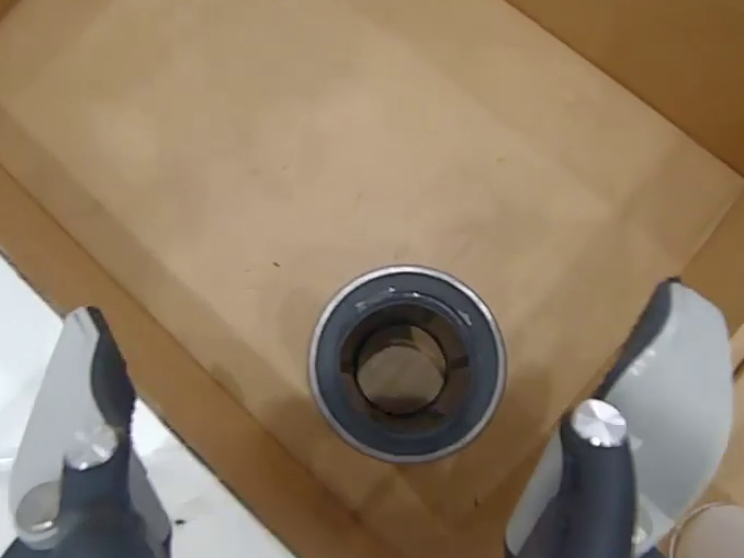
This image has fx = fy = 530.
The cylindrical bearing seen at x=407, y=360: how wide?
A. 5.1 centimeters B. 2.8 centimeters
A
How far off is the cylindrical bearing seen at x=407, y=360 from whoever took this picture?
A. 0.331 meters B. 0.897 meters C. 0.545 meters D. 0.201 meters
D
